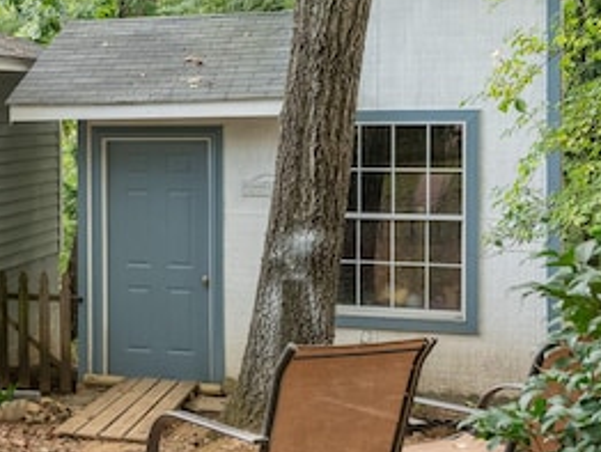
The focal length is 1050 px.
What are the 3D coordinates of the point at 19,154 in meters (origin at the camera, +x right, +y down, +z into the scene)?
(-3.32, -0.84, 12.18)

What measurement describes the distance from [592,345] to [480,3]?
7.08 metres

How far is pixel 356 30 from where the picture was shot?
23.4 ft

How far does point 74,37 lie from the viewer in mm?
10579

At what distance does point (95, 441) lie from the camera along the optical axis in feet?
24.9

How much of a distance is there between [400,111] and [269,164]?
1.19 metres

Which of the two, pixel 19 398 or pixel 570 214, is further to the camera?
pixel 19 398

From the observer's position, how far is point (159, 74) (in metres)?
9.41

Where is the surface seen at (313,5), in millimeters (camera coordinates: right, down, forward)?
(78, -1471, 7089)

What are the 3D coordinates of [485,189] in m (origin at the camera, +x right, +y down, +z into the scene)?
(1.49, -0.31, 9.06)

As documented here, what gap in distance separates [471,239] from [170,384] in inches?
113

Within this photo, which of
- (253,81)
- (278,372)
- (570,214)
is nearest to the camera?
(278,372)

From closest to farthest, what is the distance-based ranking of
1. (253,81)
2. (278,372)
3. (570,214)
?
1. (278,372)
2. (570,214)
3. (253,81)

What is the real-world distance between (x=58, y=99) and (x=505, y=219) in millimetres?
4088

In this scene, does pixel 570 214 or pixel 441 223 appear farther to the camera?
pixel 441 223

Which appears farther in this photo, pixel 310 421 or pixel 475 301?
pixel 475 301

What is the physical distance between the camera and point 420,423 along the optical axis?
5.23 metres

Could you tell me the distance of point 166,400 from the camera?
350 inches

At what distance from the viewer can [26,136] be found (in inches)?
486

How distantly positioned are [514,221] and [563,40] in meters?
1.32

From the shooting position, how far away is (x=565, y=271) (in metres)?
2.32

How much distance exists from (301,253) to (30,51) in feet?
19.4

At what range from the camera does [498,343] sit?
914 centimetres
